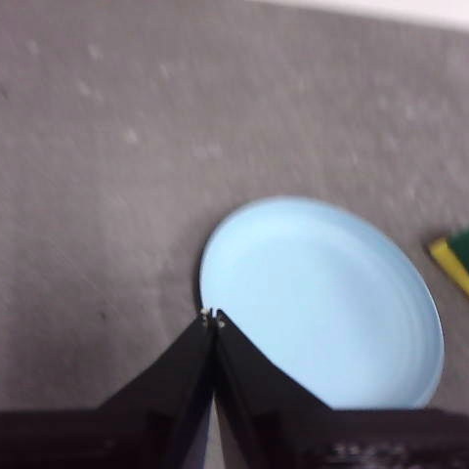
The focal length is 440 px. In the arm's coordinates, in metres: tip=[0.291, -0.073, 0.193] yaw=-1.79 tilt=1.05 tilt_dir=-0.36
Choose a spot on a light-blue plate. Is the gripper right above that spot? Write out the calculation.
Light-blue plate: at (319, 304)
Going straight down, the gripper lands at: (142, 462)
Offset right in the picture ≈ 0.132 m
Offset up in the picture ≈ 0.123 m
Picture right, in the arm's axes = (cos(yaw), sin(yaw)) = (cos(-1.79), sin(-1.79)) = (-0.217, -0.976)
Picture up, in the arm's axes = (-sin(yaw), cos(yaw)) = (0.976, -0.217)
Move = offset right × picture right + offset up × picture up = 0.132 × (-0.217, -0.976) + 0.123 × (0.976, -0.217) = (0.091, -0.156) m
New position = tip + move = (0.291, -0.073) + (0.091, -0.156) = (0.382, -0.229) m
Distance to move = √(0.091² + (-0.156)²) = 0.181 m
Lined up (within 0.02 m)? 0.181 ≥ 0.02, so no
